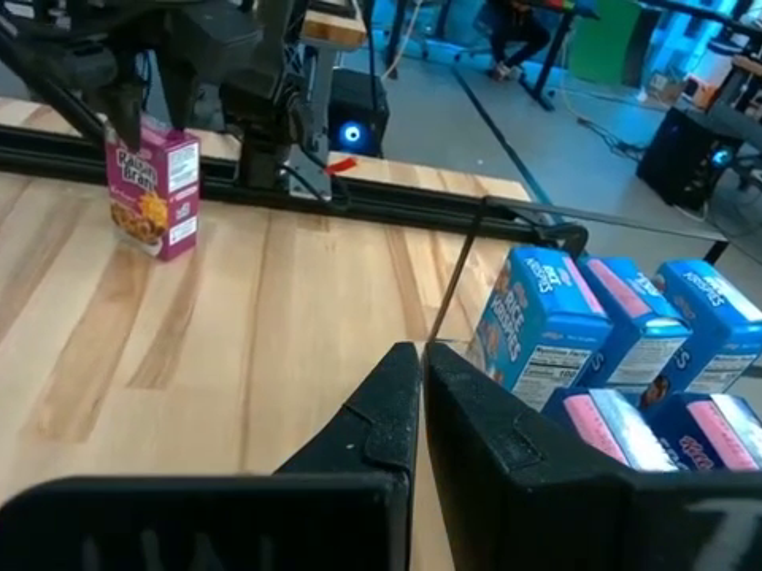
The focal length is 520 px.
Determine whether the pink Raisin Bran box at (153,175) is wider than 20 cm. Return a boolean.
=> False
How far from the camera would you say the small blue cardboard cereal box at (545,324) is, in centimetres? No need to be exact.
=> 29 cm.
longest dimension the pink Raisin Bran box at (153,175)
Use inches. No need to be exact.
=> 5 in.
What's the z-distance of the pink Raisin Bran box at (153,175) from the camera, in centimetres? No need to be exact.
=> 45 cm.
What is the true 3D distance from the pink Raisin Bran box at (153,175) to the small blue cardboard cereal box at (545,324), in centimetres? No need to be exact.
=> 35 cm.
